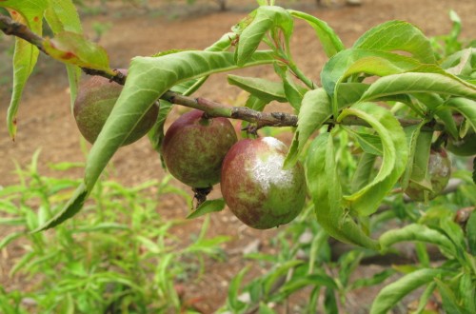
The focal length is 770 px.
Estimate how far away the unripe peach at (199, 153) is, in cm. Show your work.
Opposite edges: (223, 117), (192, 188)
Actual size ~ 4.0 cm
Size in the image = sqrt((223 - 192)**2 + (188 - 117)**2) = 77 px
Depth = focal length * actual size / size in the image = 770 * 4.0 / 77 = 40.0 cm
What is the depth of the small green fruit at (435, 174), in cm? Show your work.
Opposite edges: (445, 151), (411, 199)
Actual size ~ 3.4 cm
Size in the image = sqrt((445 - 411)**2 + (199 - 151)**2) = 59 px
Depth = focal length * actual size / size in the image = 770 * 3.4 / 59 = 44.4 cm
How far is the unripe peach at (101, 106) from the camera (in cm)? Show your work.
Opposite edges: (78, 89), (153, 125)
Actual size ~ 4.1 cm
Size in the image = sqrt((153 - 78)**2 + (125 - 89)**2) = 83 px
Depth = focal length * actual size / size in the image = 770 * 4.1 / 83 = 38.0 cm
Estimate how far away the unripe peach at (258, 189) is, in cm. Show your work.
Opposite edges: (263, 136), (263, 229)
Actual size ~ 4.6 cm
Size in the image = 229 - 136 = 93 px
Depth = focal length * actual size / size in the image = 770 * 4.6 / 93 = 38.1 cm
